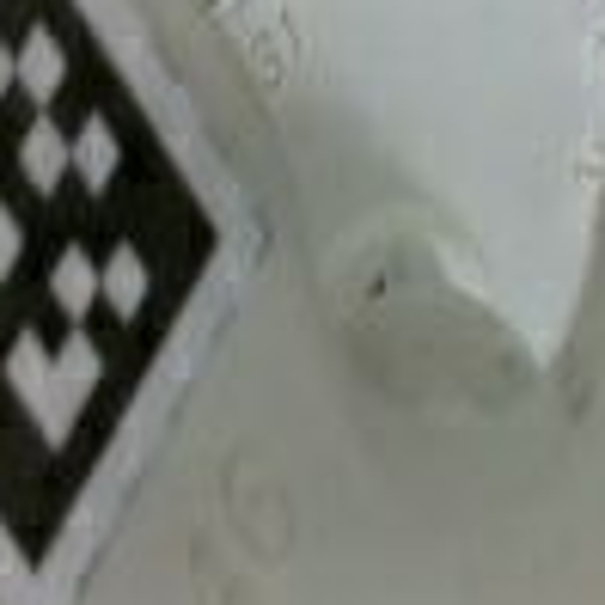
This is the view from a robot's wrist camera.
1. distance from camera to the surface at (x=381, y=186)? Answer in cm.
17.6 centimetres, roughly.
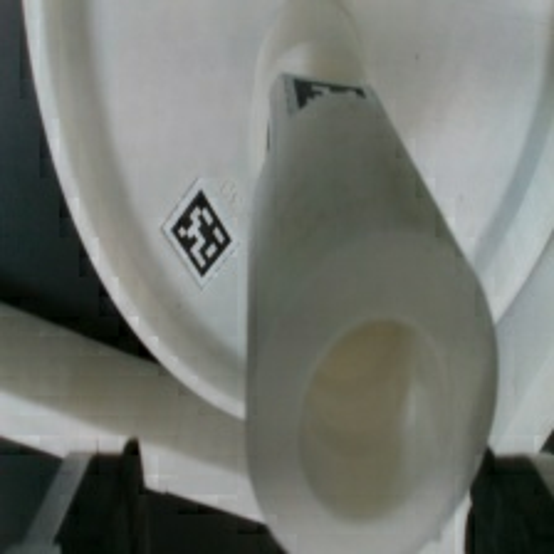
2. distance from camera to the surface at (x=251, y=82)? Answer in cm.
15.5 centimetres, roughly.
